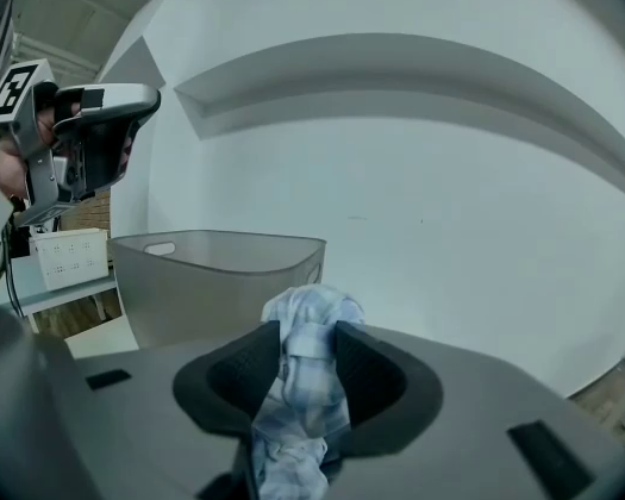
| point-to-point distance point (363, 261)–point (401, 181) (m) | 0.235 |
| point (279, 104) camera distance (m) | 0.454 |
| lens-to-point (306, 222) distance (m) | 0.501 |
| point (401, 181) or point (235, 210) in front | point (401, 181) |
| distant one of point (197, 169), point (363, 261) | point (197, 169) |
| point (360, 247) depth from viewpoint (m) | 0.478 |
